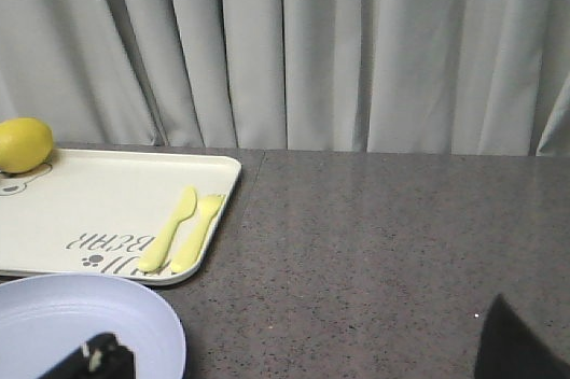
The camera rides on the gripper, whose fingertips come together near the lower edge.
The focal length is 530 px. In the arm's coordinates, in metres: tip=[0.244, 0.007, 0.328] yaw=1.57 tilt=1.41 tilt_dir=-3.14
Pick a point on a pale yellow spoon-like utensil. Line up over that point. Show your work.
Pale yellow spoon-like utensil: at (151, 260)
Going straight down, the gripper lands: below the picture
Gap right in the picture ≈ -0.147 m
Gap up in the picture ≈ 0.340 m
Picture right, in the arm's axes = (cos(yaw), sin(yaw)) = (cos(1.57), sin(1.57)) = (0.001, 1.000)
Picture up, in the arm's axes = (-sin(yaw), cos(yaw)) = (-1.000, 0.001)
Move = gap right × picture right + gap up × picture up = -0.147 × (0.001, 1.000) + 0.340 × (-1.000, 0.001) = (-0.340, -0.147) m
Target = tip + move = (0.244, 0.007) + (-0.340, -0.147) = (-0.096, -0.140) m
Distance to move = √((-0.340)² + (-0.147)²) = 0.370 m
Already lined up (within 0.02 m)? 0.370 ≥ 0.02, so no
